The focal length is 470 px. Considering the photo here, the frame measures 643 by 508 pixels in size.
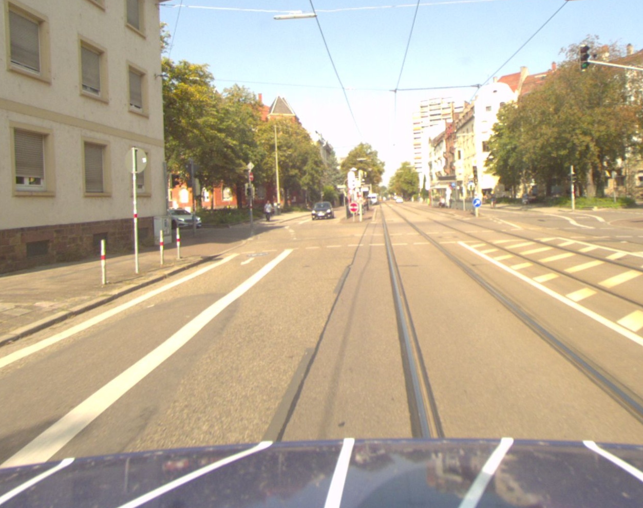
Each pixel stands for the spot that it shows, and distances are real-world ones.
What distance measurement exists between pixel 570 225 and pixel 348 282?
1594cm

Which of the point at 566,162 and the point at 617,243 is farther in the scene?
the point at 566,162

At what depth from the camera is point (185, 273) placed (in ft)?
41.5

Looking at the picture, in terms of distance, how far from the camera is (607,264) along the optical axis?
9.86m

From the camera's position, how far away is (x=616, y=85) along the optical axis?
1305 inches

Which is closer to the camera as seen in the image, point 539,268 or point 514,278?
point 514,278

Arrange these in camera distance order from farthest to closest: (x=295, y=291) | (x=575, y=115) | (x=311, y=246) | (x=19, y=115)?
(x=575, y=115) → (x=311, y=246) → (x=19, y=115) → (x=295, y=291)

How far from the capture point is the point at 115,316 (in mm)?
8104

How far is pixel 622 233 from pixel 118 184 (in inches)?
701

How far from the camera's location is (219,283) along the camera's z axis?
10.5m

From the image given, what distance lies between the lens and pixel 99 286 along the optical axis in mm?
10356

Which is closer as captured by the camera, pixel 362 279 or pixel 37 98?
pixel 362 279

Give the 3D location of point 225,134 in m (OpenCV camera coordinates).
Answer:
(-7.74, -9.90, 38.02)

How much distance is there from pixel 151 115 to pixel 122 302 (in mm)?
11103

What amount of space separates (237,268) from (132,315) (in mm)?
4761

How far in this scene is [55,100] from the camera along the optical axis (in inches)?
505

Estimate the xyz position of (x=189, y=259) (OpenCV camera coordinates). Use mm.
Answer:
(-3982, 94, 14781)

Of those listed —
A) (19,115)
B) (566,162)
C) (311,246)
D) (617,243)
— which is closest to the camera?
(19,115)

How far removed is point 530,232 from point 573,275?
9.26 metres

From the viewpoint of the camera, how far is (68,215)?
13472mm

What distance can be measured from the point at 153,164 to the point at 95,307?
11.0 metres

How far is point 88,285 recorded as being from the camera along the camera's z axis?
10.6 meters

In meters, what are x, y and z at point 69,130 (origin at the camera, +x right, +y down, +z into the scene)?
(-7.08, -3.55, 13.43)
